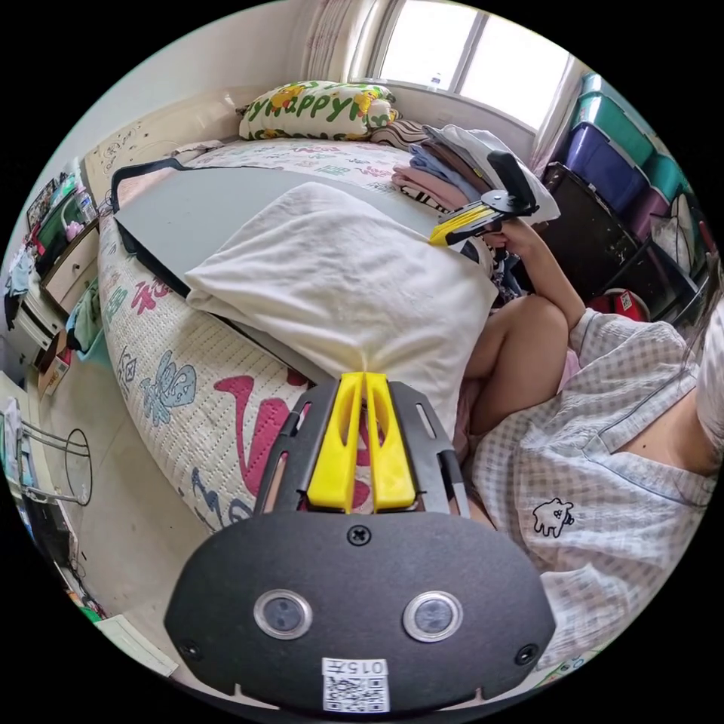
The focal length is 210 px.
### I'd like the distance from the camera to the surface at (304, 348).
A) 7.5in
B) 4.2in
A

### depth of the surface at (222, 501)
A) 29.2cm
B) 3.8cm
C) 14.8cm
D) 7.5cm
C

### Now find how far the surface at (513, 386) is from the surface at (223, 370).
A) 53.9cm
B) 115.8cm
A

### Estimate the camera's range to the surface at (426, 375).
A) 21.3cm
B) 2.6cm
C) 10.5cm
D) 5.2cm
A

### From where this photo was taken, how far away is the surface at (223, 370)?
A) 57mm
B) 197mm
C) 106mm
B

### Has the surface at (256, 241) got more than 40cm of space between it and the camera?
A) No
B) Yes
A

